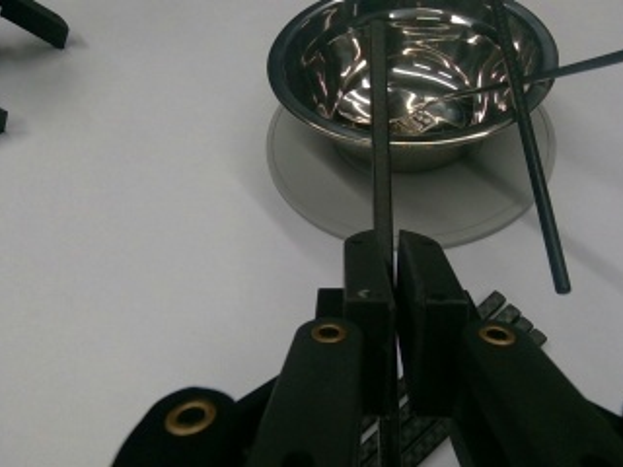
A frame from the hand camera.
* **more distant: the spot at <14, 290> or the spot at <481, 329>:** the spot at <14, 290>
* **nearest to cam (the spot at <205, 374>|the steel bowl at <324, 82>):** the spot at <205, 374>
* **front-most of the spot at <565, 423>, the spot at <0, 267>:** the spot at <565, 423>
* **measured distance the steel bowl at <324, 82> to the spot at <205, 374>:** 16 cm
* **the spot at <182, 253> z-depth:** 21 cm
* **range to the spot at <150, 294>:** 20 cm
